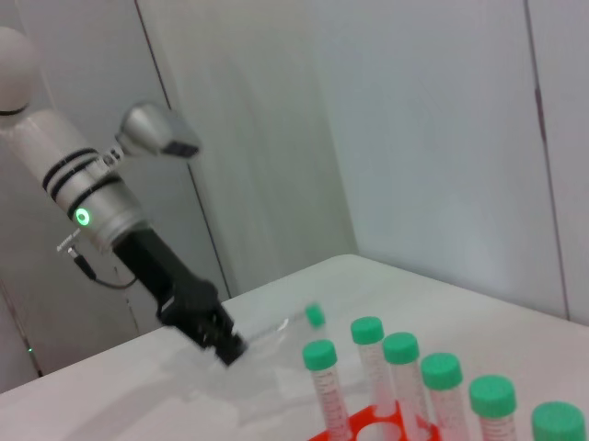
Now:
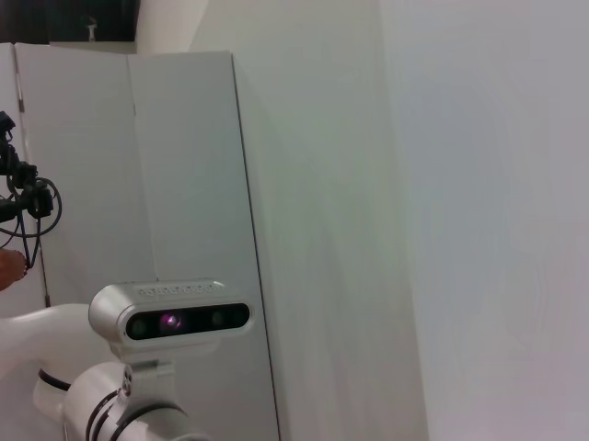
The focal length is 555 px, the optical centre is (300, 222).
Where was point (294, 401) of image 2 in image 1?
[235, 245]
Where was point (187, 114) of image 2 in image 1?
out of view
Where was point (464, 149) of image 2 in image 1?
out of view
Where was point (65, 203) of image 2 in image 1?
out of view
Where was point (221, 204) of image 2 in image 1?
[124, 66]
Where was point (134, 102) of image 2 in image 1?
out of view
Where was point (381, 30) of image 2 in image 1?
out of view
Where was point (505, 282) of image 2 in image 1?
[402, 70]
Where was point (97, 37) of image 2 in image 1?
out of view
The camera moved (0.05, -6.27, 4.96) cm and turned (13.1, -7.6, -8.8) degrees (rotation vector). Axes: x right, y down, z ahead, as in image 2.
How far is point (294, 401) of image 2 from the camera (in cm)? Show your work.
Same point in image 1: (235, 245)
Lens distortion: small
Without the rotation = (235, 245) rotated by (-13.1, 7.6, 8.8) degrees = (295, 370)
Disparity in y = 370 - 401 = -31 px
Pixels from centre = 370 - 222 = 148 px
Depth = (focal length * move down - pixels from centre * move ahead) / disparity = (555 * (-6.27) - 148 * 4.96) / (-31) = (-3479.85 - 734.08) / (-31) = -4213.93 / (-31) = 135.9 cm
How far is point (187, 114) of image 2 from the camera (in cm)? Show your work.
Same point in image 1: out of view, so can't triangulate
Estimated depth ~ 154.1 cm
